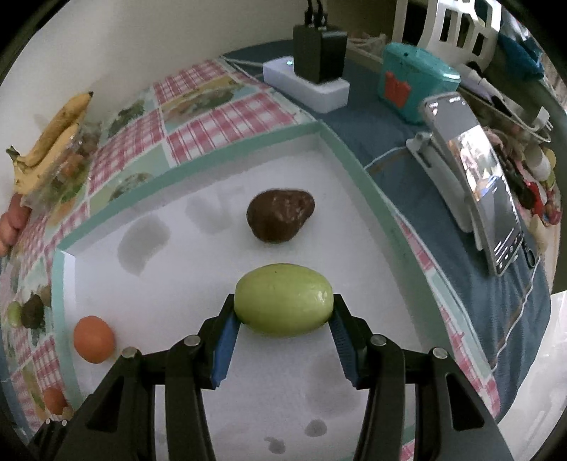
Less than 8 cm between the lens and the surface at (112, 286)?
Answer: No.
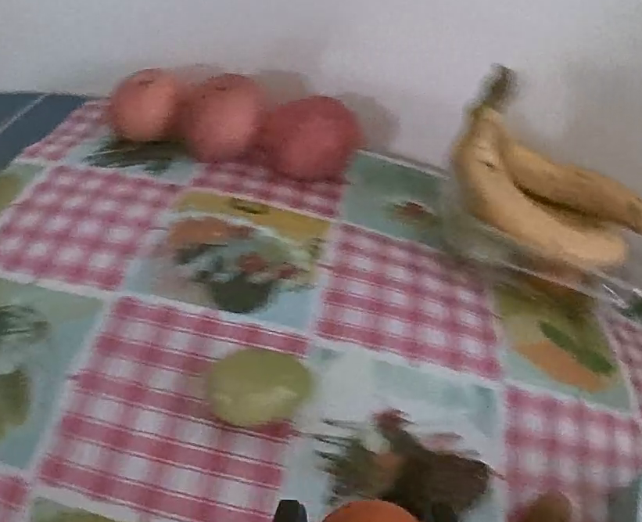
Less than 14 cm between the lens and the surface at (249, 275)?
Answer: No.
